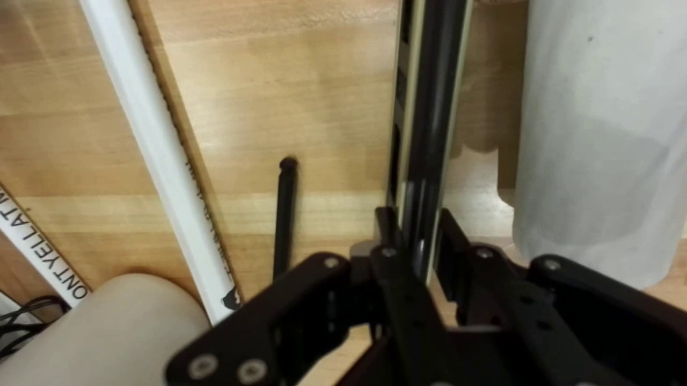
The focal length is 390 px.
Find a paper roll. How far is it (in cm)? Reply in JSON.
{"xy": [606, 144], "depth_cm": 11.5}
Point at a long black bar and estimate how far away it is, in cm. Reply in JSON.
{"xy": [429, 124], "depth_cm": 12.6}
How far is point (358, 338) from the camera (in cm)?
25.4
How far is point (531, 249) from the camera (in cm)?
15.0
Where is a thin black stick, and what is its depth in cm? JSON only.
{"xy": [285, 214], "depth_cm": 21.1}
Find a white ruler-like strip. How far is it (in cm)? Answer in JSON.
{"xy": [161, 155], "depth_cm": 20.1}
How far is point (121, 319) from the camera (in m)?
0.229
